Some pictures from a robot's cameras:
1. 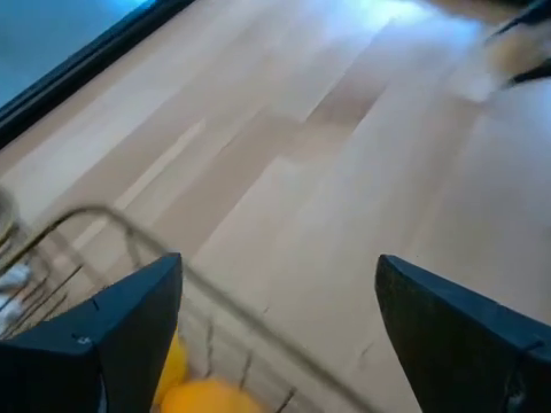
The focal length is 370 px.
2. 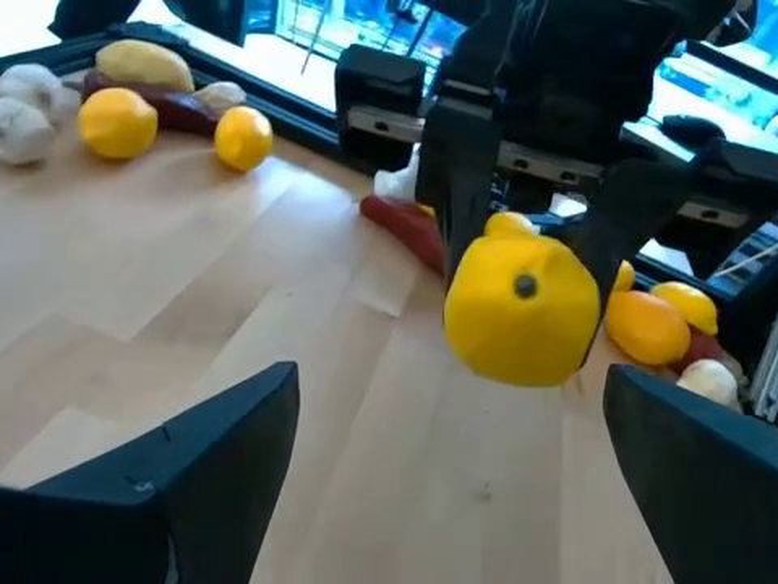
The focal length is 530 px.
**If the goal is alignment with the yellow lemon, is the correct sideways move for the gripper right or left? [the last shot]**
right

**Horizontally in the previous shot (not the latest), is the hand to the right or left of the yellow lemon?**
right

